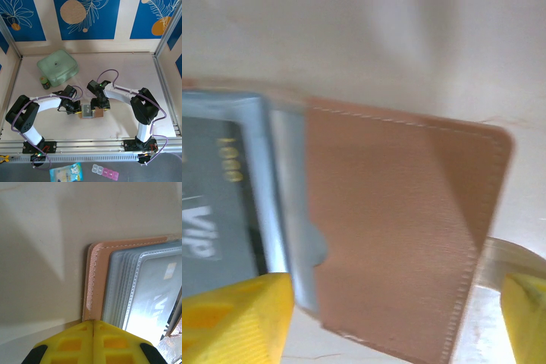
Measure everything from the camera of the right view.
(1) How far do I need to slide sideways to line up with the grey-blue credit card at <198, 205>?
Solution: left: 6.9 centimeters
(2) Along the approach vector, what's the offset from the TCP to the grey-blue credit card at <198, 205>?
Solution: 1.8 centimeters
